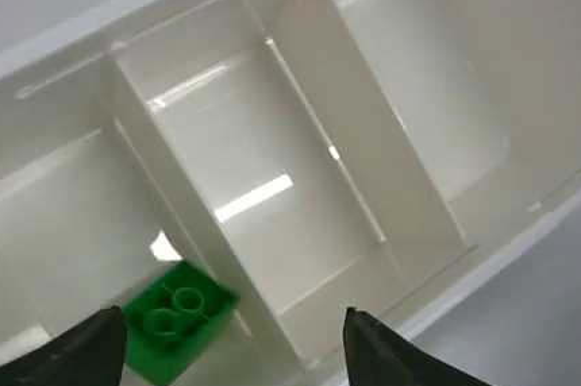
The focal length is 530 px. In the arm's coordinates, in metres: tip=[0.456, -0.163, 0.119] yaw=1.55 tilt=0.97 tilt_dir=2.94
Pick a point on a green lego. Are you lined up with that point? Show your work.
Green lego: at (180, 312)
Going straight down, the gripper lands at: (197, 315)
Error right in the image ≈ -0.006 m
Error up in the image ≈ 0.001 m
Image right, in the arm's axes = (cos(yaw), sin(yaw)) = (cos(1.55), sin(1.55)) = (0.021, 1.000)
Image up, in the arm's axes = (-sin(yaw), cos(yaw)) = (-1.000, 0.021)
Move = error right × image right + error up × image up = -0.006 × (0.021, 1.000) + 0.001 × (-1.000, 0.021) = (-0.001, -0.006) m
New position = tip + move = (0.456, -0.163) + (-0.001, -0.006) = (0.455, -0.169) m
Distance to move = √((-0.001)² + (-0.006)²) = 0.006 m
Lined up (within 0.02 m)? 0.006 < 0.02, so yes
